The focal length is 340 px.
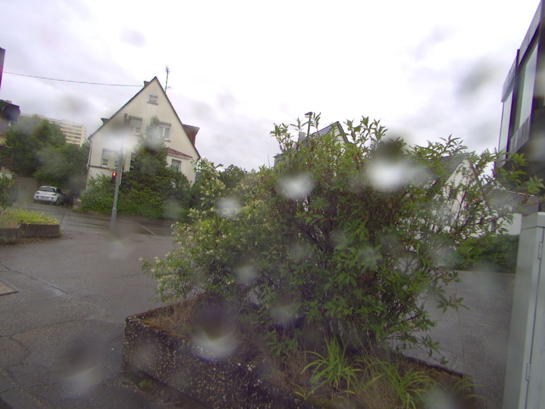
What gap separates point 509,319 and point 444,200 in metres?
4.23

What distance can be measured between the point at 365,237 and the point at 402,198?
31 cm

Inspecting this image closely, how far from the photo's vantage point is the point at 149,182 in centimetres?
2430

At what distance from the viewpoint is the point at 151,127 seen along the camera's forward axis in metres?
25.4

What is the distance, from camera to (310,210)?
2371 mm

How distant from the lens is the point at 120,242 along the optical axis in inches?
373

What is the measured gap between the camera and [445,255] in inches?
87.2

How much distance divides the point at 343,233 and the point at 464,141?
121cm

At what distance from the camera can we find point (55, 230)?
8337mm

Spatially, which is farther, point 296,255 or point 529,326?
point 529,326

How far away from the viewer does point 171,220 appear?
81.1ft

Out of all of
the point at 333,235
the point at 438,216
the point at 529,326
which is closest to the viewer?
the point at 333,235

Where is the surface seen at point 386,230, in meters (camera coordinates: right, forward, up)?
(0.74, 2.20, -0.16)

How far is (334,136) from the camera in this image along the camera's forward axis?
2549 mm

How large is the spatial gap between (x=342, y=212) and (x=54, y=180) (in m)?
33.7

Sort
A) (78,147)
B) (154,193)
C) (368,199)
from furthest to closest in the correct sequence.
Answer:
(78,147)
(154,193)
(368,199)

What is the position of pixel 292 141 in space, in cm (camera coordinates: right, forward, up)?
(15, 260, 46)

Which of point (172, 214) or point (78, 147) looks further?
point (78, 147)

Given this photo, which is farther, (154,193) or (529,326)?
(154,193)

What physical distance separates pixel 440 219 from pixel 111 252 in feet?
23.4

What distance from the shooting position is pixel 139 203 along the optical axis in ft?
78.2

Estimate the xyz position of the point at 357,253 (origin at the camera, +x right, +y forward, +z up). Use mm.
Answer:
(503, 2003, -277)

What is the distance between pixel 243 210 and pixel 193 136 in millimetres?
27095
